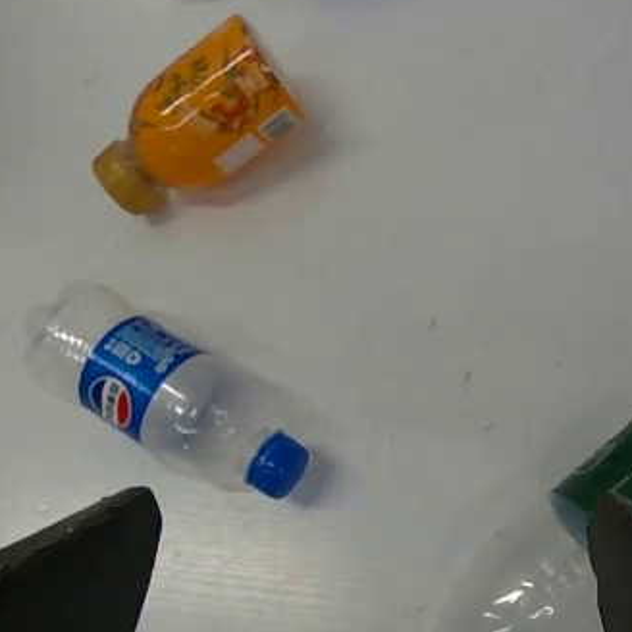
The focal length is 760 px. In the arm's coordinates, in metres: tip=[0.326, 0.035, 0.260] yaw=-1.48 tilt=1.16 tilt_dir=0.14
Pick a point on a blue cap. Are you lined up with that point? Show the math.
Blue cap: pixel (278, 465)
Where the gripper would land if it went straight down: (439, 588)
Offset right in the image ≈ -0.075 m
Offset up in the image ≈ 0.055 m
Image right, in the arm's axes = (cos(yaw), sin(yaw)) = (cos(-1.48), sin(-1.48)) = (0.091, -0.996)
Image up, in the arm's axes = (-sin(yaw), cos(yaw)) = (0.996, 0.091)
Move = offset right × image right + offset up × image up = -0.075 × (0.091, -0.996) + 0.055 × (0.996, 0.091) = (0.048, 0.080) m
New position = tip + move = (0.326, 0.035) + (0.048, 0.080) = (0.374, 0.115) m
Length of the move = √(0.048² + 0.080²) = 0.093 m
Lined up (within 0.02 m)? 0.093 ≥ 0.02, so no
